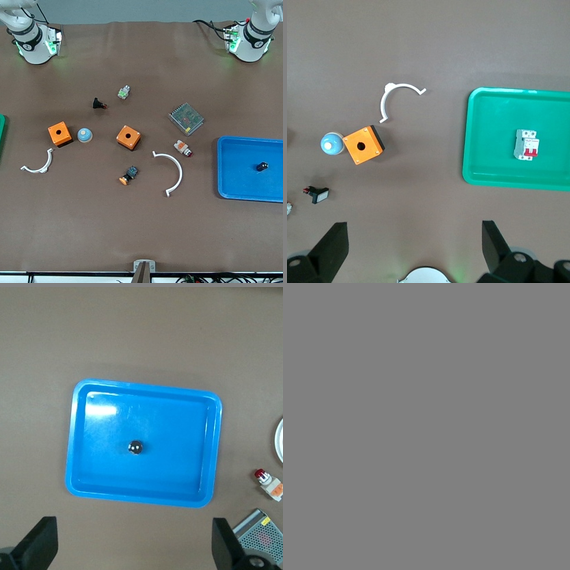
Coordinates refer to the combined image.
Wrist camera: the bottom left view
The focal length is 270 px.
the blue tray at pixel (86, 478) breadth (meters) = 0.334
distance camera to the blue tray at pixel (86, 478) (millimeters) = 619
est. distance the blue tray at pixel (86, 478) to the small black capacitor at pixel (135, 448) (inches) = 5.7
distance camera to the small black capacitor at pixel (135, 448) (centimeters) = 56.9
